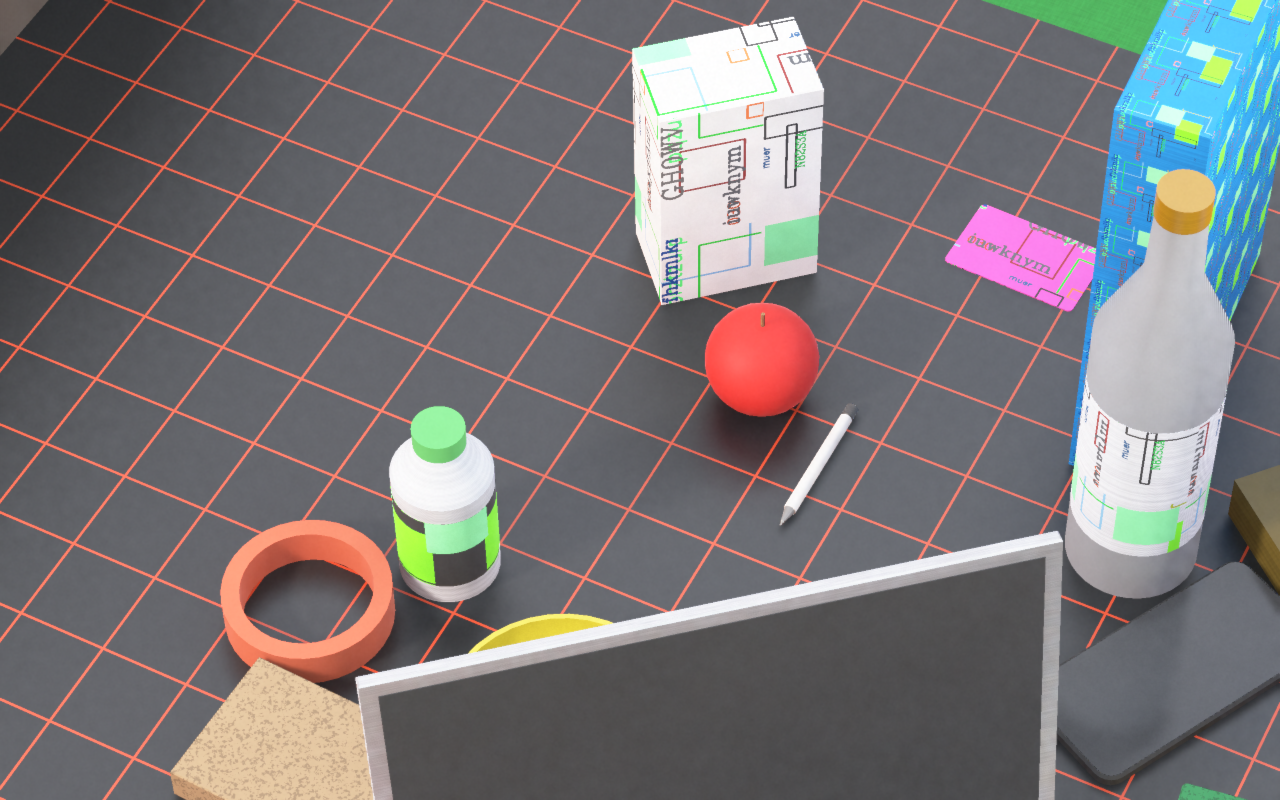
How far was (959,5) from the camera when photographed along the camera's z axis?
7.717 ft

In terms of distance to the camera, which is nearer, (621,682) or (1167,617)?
(621,682)

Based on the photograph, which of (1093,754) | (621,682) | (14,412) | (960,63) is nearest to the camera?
(621,682)

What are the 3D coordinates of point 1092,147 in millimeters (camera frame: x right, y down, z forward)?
(285, -159, 2271)

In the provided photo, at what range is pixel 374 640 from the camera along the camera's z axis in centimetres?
202.2

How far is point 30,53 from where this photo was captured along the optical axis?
2335mm

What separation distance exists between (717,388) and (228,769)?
0.373 meters

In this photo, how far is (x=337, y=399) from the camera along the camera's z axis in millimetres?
2149

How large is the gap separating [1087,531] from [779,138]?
0.963 feet

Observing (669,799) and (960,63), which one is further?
(960,63)

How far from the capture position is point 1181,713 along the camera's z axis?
1990 mm

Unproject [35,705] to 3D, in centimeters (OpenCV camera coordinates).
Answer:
(-33.7, 17.0, 201.3)

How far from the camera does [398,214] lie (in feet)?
7.357

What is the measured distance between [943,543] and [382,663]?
1.081 feet

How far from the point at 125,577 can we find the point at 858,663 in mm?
478

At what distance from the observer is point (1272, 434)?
2.124 metres

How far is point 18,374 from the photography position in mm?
2165

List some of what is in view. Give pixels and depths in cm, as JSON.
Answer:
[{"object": "phone", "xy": [1170, 673], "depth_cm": 200.7}, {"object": "box", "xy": [727, 159], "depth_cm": 210.7}]
